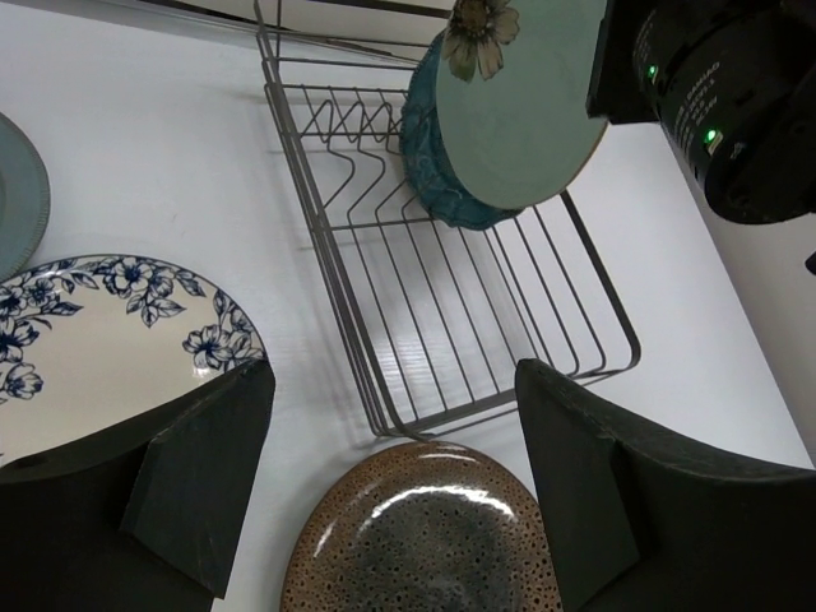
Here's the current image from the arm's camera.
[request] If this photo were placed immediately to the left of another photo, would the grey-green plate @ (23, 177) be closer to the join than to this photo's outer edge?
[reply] no
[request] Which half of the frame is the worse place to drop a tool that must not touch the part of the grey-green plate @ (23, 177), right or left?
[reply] left
